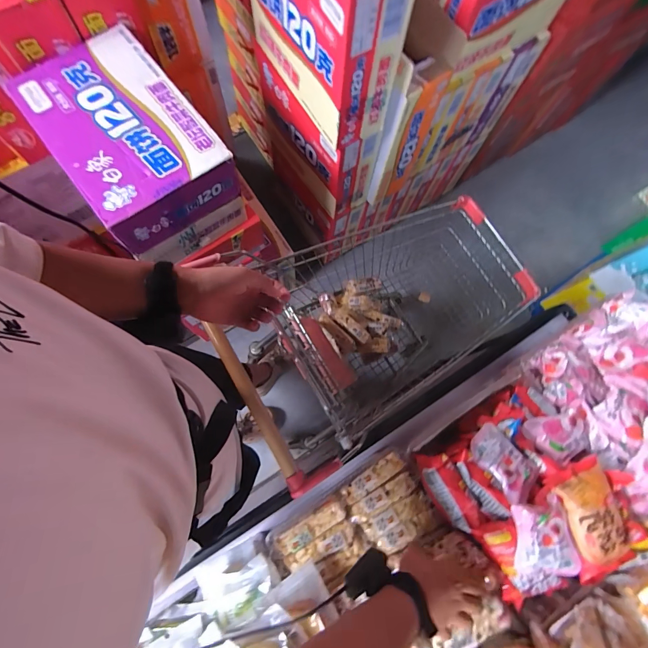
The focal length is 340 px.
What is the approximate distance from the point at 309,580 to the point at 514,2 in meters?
1.50

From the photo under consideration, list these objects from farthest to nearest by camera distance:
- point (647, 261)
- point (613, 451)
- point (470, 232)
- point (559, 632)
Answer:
point (647, 261) → point (470, 232) → point (613, 451) → point (559, 632)

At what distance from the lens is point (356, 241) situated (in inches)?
68.20

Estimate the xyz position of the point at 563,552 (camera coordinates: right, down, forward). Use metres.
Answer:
(0.341, 0.330, 0.484)

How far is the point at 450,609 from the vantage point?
450 millimetres

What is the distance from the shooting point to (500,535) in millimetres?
505

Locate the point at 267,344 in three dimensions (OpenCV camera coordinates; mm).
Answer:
(-243, 91, 1425)

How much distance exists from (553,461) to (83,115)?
1175 millimetres

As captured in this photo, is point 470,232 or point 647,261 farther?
point 647,261

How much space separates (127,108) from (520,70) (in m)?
1.41

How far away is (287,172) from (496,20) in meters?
0.87

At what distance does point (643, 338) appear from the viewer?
69.4 centimetres

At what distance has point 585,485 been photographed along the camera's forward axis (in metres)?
0.51

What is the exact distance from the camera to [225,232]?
0.91 m

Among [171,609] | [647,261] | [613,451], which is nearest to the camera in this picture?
[171,609]

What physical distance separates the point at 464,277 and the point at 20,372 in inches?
45.85

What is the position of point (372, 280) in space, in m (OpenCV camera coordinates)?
(0.155, -0.136, 1.134)

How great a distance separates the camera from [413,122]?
1085 mm

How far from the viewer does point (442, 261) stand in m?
1.21

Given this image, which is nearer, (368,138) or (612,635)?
(612,635)

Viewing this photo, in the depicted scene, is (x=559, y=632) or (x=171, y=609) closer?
(x=559, y=632)

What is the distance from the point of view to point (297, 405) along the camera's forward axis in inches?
57.33

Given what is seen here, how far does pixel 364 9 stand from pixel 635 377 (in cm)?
84.2
